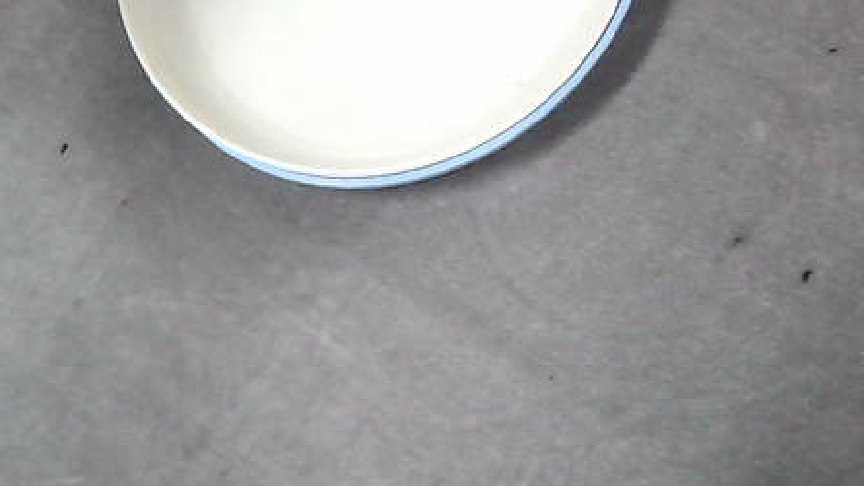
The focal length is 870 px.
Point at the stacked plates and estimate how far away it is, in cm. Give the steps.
Pixel: (383, 6)
Opposite edges: (127, 29), (618, 29)
Size in pixels = 618 - 127 = 491 px
Physical size ≈ 19.0 cm
Depth = focal length × physical size / size in pixels = 870 × 19.0 / 491 = 33.7 cm
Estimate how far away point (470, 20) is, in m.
0.346
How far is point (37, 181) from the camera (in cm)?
39.2
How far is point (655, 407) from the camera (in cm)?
29.9
